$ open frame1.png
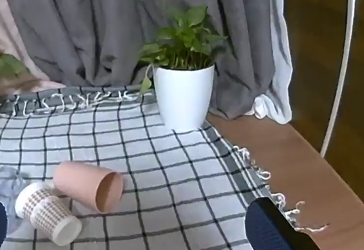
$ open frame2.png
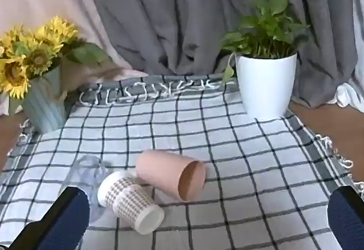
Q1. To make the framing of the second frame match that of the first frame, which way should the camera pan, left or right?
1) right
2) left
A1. 1

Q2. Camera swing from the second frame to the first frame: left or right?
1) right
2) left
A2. 1

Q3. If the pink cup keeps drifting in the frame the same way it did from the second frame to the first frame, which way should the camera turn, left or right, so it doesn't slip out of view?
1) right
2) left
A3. 2

